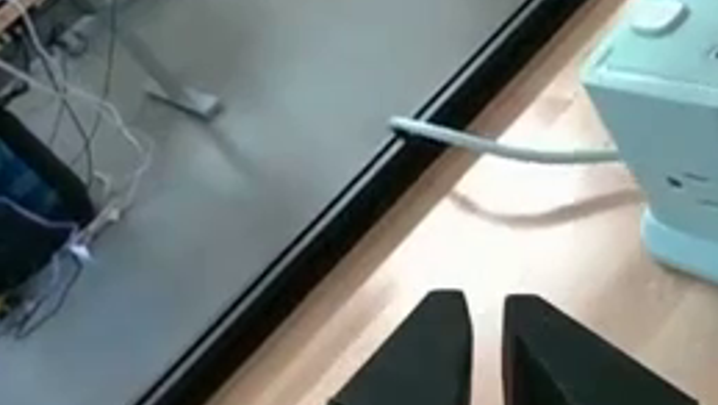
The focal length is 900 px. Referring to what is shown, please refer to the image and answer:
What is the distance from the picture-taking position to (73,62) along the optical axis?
3.721 metres

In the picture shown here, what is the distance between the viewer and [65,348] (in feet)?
8.691

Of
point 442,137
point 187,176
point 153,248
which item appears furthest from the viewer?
point 187,176

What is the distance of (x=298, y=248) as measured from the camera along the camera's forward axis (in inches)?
17.94

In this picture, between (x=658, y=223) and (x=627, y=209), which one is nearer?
(x=658, y=223)

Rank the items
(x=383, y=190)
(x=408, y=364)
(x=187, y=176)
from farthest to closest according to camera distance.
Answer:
1. (x=187, y=176)
2. (x=383, y=190)
3. (x=408, y=364)

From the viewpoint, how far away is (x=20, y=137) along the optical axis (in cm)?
296.8

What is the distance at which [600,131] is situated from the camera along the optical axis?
0.412 m

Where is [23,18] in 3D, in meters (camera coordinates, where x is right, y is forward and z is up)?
(-1.080, 2.933, 0.597)

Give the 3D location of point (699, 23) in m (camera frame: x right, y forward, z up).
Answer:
(0.109, 0.280, 0.057)

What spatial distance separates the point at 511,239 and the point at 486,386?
302 millimetres

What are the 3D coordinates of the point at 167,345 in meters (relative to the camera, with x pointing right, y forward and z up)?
(-0.485, 2.333, -0.363)

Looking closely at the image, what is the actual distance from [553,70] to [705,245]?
183 mm

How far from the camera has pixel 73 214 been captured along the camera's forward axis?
305.4cm

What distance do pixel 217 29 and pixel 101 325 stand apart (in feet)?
5.467

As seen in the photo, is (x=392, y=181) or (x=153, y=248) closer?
(x=392, y=181)

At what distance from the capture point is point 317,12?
3356 mm

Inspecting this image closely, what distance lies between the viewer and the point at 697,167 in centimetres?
28.0

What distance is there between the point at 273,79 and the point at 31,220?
92.3 cm

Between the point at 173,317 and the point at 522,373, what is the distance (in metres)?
2.400

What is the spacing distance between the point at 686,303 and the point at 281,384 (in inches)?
7.55

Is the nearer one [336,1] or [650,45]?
[650,45]

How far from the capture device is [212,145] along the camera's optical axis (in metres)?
3.049
